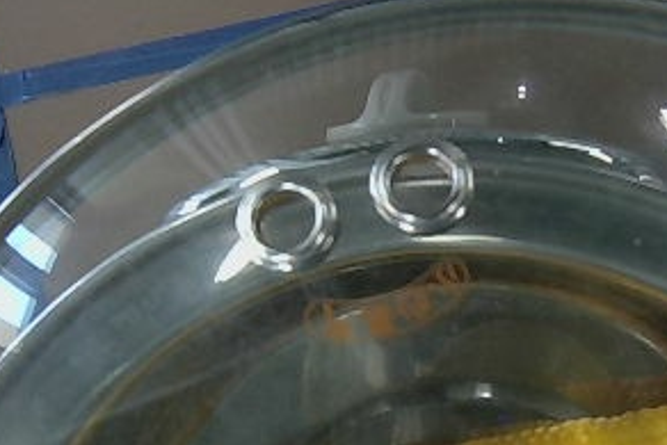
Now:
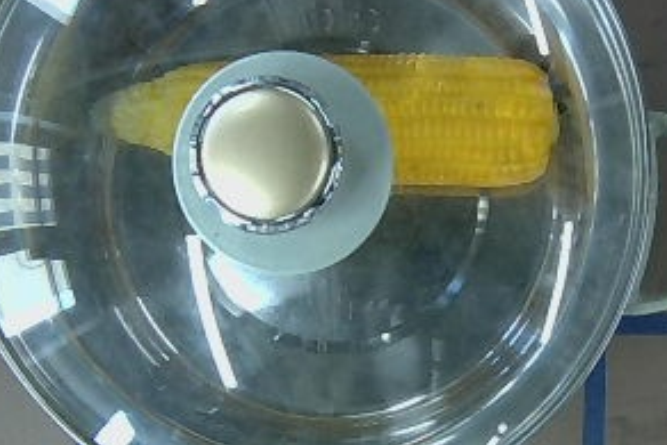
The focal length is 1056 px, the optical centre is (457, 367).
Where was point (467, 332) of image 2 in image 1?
out of view
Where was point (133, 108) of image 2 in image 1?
out of view
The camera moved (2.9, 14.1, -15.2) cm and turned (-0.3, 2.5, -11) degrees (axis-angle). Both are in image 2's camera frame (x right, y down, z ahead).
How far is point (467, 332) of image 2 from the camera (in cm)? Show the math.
Same point in image 1: out of view, so can't triangulate
Depth ≈ 45.2 cm
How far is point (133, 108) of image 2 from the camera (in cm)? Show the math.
Same point in image 1: out of view, so can't triangulate
Depth ≈ 41.6 cm
